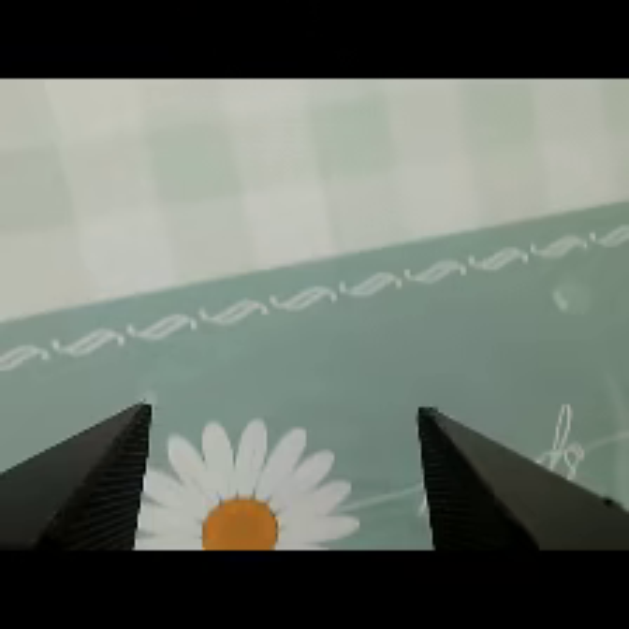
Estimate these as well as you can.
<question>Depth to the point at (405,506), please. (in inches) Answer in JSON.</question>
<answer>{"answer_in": 14.1}</answer>
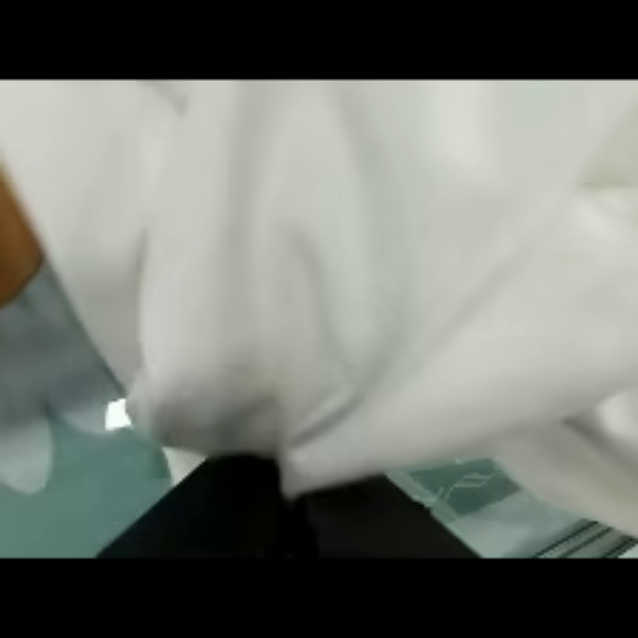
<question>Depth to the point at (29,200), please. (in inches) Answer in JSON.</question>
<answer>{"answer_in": 5.3}</answer>
